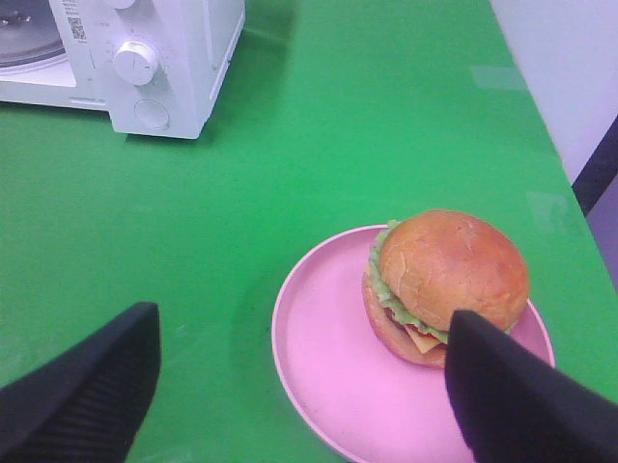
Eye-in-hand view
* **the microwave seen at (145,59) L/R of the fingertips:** left
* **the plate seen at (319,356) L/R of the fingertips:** right
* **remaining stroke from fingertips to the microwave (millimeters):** 355
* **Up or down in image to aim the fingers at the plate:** down
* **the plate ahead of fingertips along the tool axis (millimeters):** 208
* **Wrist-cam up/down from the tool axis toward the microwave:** up
